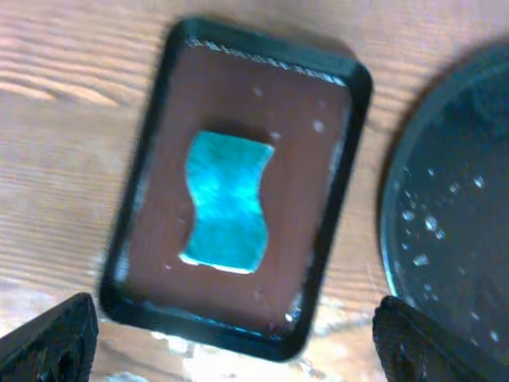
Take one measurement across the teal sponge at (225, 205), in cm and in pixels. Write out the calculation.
Actual size ≈ 11.7 cm
Opposite edges: (222, 270), (230, 136)
Size in the image = √((230 - 222)² + (270 - 136)²) = 134 px
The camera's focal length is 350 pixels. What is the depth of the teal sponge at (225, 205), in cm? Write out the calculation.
Distance = focal length · actual size / size in the image = 350 · 11.7 / 134 = 30.6 cm
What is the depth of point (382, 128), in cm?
33.8
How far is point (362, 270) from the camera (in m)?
0.34
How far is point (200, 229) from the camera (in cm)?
30.5
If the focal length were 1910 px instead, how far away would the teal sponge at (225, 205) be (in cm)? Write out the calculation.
Distance = focal length · actual size / size in the image = 1910 · 11.7 / 134 = 166.8 cm
